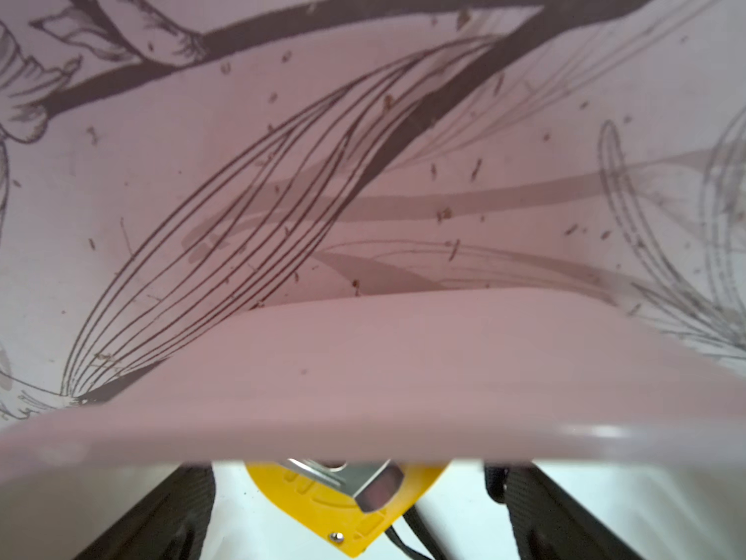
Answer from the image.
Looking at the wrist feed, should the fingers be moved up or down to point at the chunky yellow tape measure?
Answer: Head down to aim at the chunky yellow tape measure.
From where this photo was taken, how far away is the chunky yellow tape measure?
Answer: About 103 mm from the camera.
